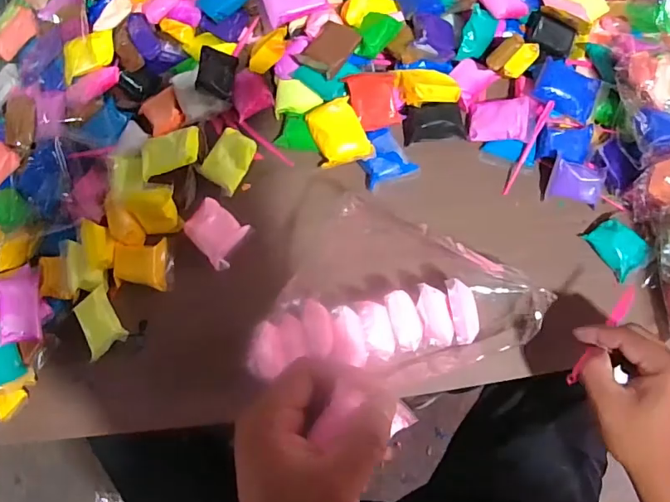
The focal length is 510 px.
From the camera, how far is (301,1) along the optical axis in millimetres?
488

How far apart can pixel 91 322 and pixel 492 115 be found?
44.7 cm

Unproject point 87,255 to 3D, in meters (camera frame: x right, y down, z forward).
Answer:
(-0.243, -0.004, 0.457)

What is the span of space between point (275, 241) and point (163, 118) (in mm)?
189

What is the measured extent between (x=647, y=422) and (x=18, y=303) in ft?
1.88

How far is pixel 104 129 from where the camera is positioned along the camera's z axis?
49.9cm

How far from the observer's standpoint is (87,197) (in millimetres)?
491

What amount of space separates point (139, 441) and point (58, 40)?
452 mm

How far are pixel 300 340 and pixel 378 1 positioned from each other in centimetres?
37.5

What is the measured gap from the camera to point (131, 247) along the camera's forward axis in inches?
19.15

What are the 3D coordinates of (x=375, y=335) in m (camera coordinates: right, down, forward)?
(0.034, 0.070, 0.418)

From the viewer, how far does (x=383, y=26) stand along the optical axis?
19.14 inches

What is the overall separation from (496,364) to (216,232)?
0.29 m

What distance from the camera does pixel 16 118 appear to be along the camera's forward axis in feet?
1.61

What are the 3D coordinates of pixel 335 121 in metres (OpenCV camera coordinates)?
(-0.002, -0.123, 0.472)

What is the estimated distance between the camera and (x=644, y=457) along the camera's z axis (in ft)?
0.97

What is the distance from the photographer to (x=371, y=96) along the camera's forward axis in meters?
0.47

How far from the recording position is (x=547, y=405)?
1.588 ft
